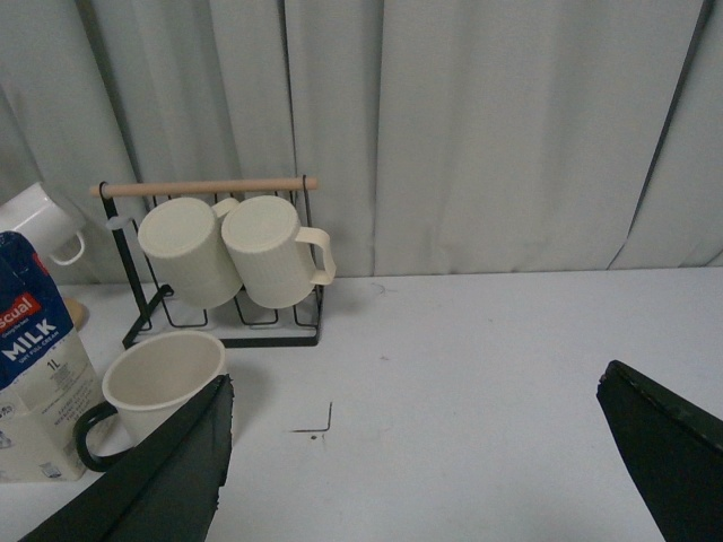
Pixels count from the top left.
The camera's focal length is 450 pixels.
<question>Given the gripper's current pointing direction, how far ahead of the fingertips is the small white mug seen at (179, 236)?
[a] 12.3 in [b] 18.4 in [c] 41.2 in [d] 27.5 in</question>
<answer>[a]</answer>
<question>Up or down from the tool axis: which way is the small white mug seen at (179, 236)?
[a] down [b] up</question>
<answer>[a]</answer>
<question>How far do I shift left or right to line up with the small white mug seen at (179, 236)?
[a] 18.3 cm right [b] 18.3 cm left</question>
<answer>[b]</answer>
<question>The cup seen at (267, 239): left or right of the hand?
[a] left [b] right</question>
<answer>[a]</answer>
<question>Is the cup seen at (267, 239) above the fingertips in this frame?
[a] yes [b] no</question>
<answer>[a]</answer>
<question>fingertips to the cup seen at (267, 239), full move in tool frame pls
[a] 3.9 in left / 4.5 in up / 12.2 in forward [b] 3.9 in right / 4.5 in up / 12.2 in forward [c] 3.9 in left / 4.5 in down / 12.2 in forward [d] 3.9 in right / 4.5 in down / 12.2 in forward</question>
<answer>[c]</answer>
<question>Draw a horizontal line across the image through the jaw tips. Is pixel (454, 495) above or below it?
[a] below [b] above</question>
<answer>[a]</answer>
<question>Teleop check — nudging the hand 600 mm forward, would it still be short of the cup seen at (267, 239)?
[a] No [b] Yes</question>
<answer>[a]</answer>
